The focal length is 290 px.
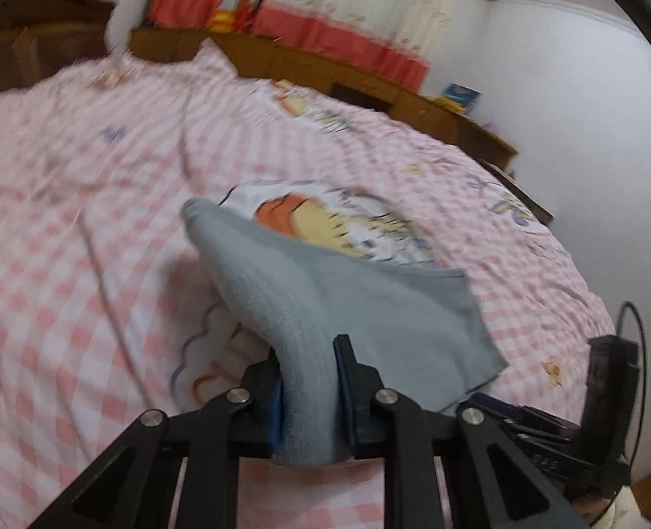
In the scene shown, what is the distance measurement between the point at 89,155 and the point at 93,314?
0.924ft

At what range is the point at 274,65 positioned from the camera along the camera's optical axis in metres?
1.727

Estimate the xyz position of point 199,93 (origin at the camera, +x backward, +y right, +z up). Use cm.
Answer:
(-61.0, -33.3, 46.6)

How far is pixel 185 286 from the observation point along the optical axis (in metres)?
0.208

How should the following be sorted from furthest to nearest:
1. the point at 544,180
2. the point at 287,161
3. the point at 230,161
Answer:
the point at 544,180
the point at 287,161
the point at 230,161

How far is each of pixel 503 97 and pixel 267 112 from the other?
2.466 m

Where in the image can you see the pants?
(319, 303)

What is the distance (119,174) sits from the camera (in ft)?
0.973

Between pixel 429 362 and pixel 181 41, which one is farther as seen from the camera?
pixel 181 41

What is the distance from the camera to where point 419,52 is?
2104 millimetres

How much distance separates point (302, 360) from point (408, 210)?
43.9 cm

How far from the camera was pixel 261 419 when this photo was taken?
6.9 centimetres

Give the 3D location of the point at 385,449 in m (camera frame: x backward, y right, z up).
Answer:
(-0.063, 0.017, -0.049)

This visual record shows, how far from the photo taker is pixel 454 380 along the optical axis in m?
0.228

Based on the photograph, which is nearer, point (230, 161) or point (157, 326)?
point (157, 326)

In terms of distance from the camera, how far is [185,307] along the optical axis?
19.2cm

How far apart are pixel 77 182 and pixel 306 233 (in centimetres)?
30.6

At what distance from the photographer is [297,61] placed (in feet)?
5.741
